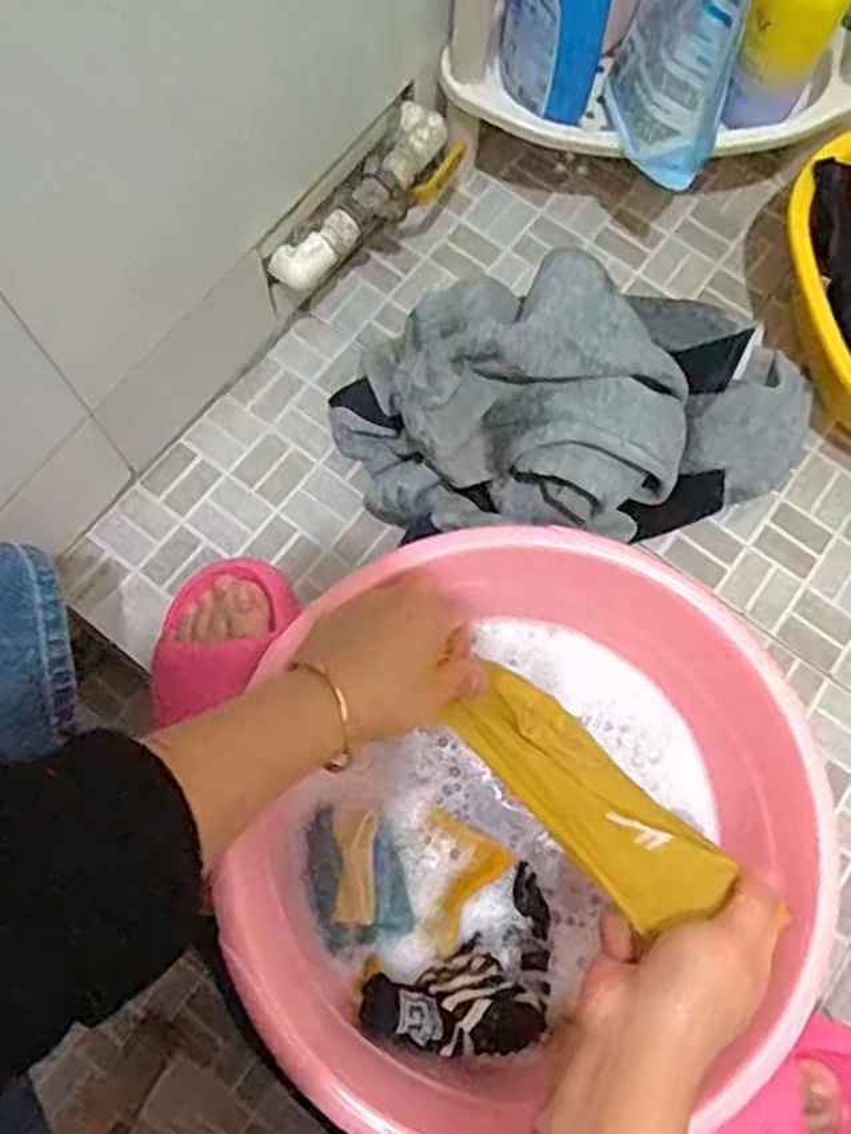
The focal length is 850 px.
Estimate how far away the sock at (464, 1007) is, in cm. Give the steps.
Opposite edges: (360, 1001), (546, 1001)
True size: about 11.6 cm
Size in pixels = 546 - 360 = 186 px
Distance = focal length * true size / size in pixels = 850 * 11.6 / 186 = 53.0 cm
